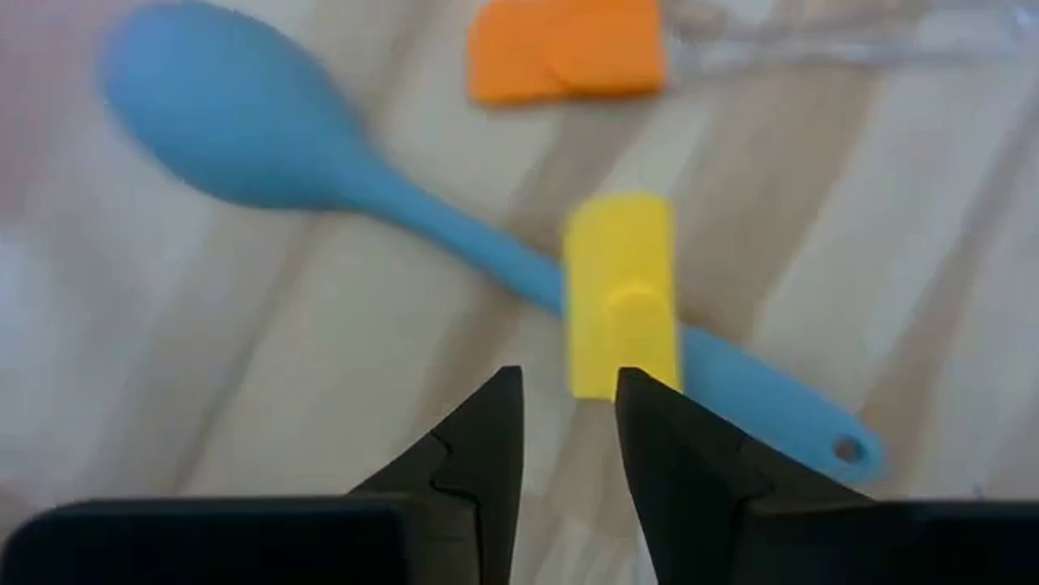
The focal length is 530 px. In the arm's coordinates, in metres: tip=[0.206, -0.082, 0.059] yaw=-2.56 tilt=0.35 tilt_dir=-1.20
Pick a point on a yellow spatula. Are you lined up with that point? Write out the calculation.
Yellow spatula: at (622, 322)
Going straight down, the gripper lands at: (542, 355)
Offset right in the image ≈ 0.021 m
Offset up in the image ≈ 0.012 m
Image right, in the arm's axes = (cos(yaw), sin(yaw)) = (cos(-2.56), sin(-2.56)) = (-0.836, -0.549)
Image up, in the arm's axes = (-sin(yaw), cos(yaw)) = (0.549, -0.836)
Move = offset right × image right + offset up × image up = 0.021 × (-0.836, -0.549) + 0.012 × (0.549, -0.836) = (-0.011, -0.022) m
Goal = tip + move = (0.206, -0.082) + (-0.011, -0.022) = (0.195, -0.104) m
Length of the move = √((-0.011)² + (-0.022)²) = 0.025 m
Lined up (within 0.02 m)? 0.025 ≥ 0.02, so no
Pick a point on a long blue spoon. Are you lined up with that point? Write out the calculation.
Long blue spoon: at (224, 99)
Going straight down, the gripper lands at: (542, 355)
Offset right in the image ≈ -0.097 m
Offset up in the image ≈ 0.080 m
Image right, in the arm's axes = (cos(yaw), sin(yaw)) = (cos(-2.56), sin(-2.56)) = (-0.836, -0.549)
Image up, in the arm's axes = (-sin(yaw), cos(yaw)) = (0.549, -0.836)
Move = offset right × image right + offset up × image up = -0.097 × (-0.836, -0.549) + 0.080 × (0.549, -0.836) = (0.125, -0.014) m
Goal = tip + move = (0.206, -0.082) + (0.125, -0.014) = (0.331, -0.096) m
Length of the move = √(0.125² + (-0.014)²) = 0.126 m
Lined up (within 0.02 m)? 0.126 ≥ 0.02, so no
